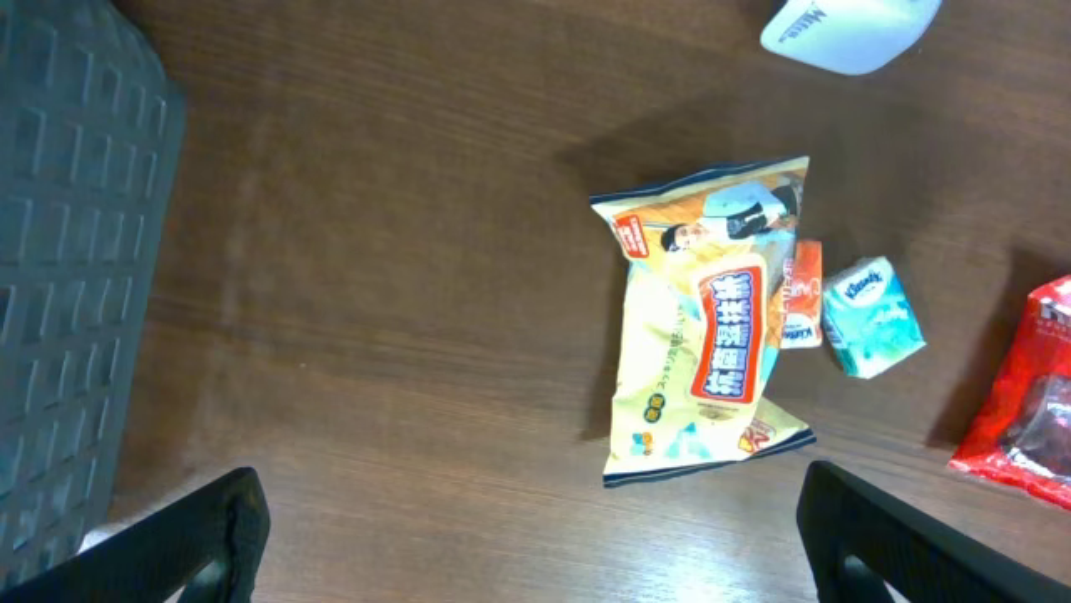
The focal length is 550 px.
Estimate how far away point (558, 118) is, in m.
0.381
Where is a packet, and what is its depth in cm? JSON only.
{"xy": [1013, 451], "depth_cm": 38.5}
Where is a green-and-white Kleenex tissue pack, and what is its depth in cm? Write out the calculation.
Pixel: (867, 315)
Opposite edges: (845, 272), (891, 364)
Size in the image = √((891 − 845)² + (364 − 272)²) = 103 px
Actual size ≈ 7.6 cm
Depth = focal length × actual size / size in the image = 550 × 7.6 / 103 = 40.6 cm
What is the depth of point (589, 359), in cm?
39.2
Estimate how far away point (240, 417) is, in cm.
37.2
